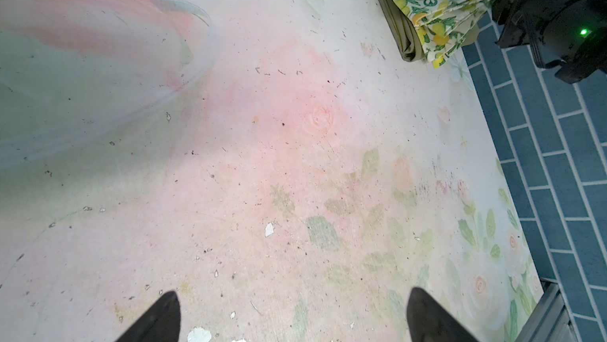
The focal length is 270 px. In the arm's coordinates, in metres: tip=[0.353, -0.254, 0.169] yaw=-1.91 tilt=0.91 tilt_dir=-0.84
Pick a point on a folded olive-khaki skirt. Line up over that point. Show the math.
Folded olive-khaki skirt: pixel (394, 10)
Going straight down, the gripper lands at: (196, 251)
Gap right in the picture ~ 0.270 m
Gap up in the picture ~ 0.329 m
Picture right, in the arm's axes = (cos(yaw), sin(yaw)) = (cos(-1.91), sin(-1.91)) = (-0.333, -0.943)
Picture up, in the arm's axes = (-sin(yaw), cos(yaw)) = (0.943, -0.333)
Move = gap right * picture right + gap up * picture up = 0.270 * (-0.333, -0.943) + 0.329 * (0.943, -0.333) = (0.220, -0.364) m
Goal = tip + move = (0.353, -0.254) + (0.220, -0.364) = (0.573, -0.618) m
Length of the move = sqrt(0.220**2 + (-0.364)**2) = 0.425 m
Lined up to begin with (within 0.02 m)? 0.425 >= 0.02, so no
